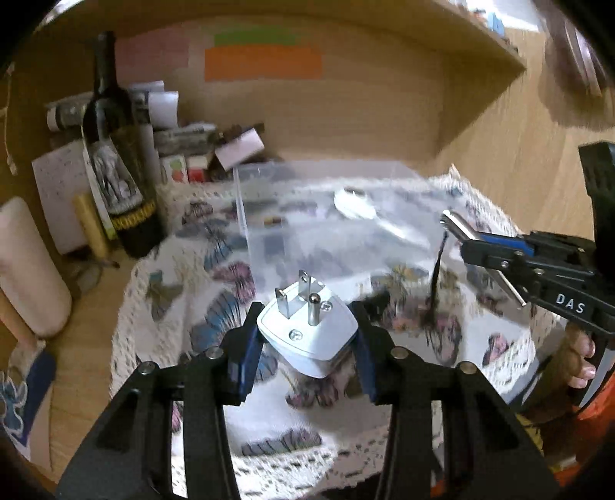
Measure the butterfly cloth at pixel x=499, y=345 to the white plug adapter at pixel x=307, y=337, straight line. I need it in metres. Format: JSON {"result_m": 0.221}
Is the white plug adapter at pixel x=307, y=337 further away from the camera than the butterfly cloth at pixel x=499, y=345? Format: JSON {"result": false}
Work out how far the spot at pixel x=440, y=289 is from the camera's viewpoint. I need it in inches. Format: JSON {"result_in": 9.2}
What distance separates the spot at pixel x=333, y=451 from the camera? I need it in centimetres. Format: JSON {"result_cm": 11.0}
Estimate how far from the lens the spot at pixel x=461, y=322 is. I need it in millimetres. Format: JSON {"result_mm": 197}
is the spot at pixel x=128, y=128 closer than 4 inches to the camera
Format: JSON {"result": false}
